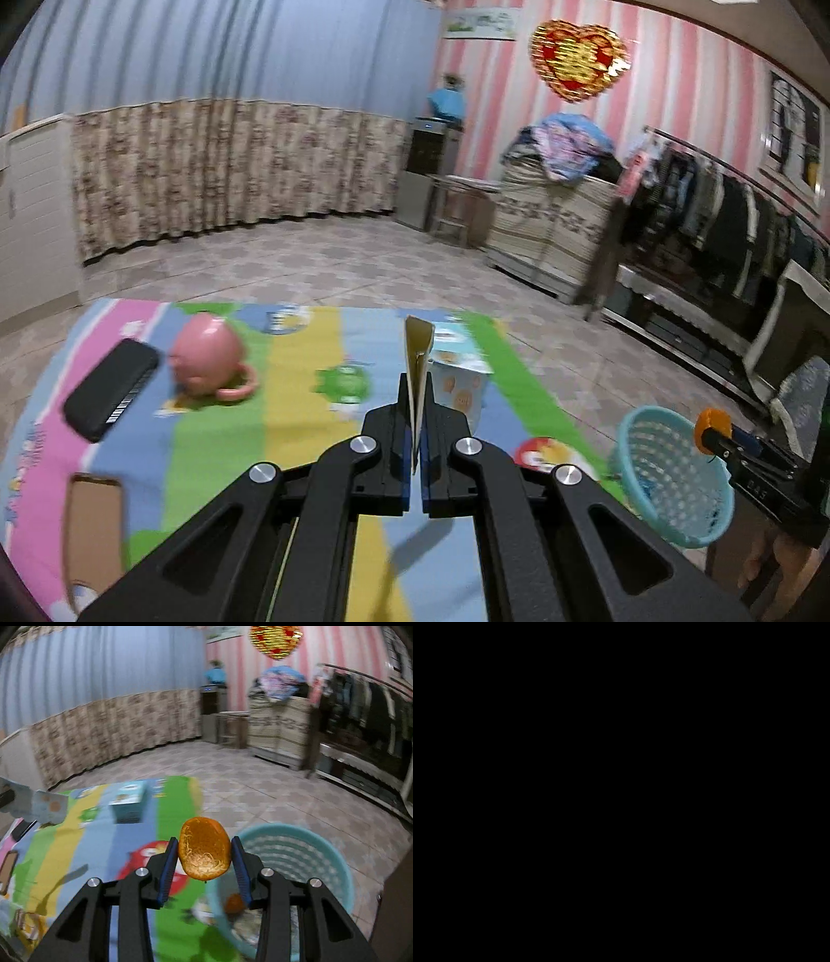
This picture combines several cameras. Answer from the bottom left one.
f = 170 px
Operator: Which is at a greater distance from the camera, the spot at column 196, row 891 or the box @ column 129, row 803? Format: JSON
Robot: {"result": "box @ column 129, row 803"}
Operator: Work out whether the spot at column 318, row 847 or the spot at column 250, row 820 is the more distant one. Format: JSON
Robot: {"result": "spot at column 250, row 820"}
Operator: Is the spot at column 150, row 703 farther from the camera than the spot at column 181, row 802, or is it the other way around? Format: JSON
Robot: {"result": "spot at column 150, row 703"}
Operator: Pick the farther one: the spot at column 137, row 673 or the spot at column 193, row 734. Format: JSON
Robot: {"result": "spot at column 193, row 734"}
Operator: how far apart the spot at column 181, row 802 and the box @ column 129, row 803
Give it in mm. Format: JSON
Robot: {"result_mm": 133}
Operator: dist the spot at column 150, row 703 to the spot at column 137, row 673 (mm)? Format: JSON
Robot: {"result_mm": 558}
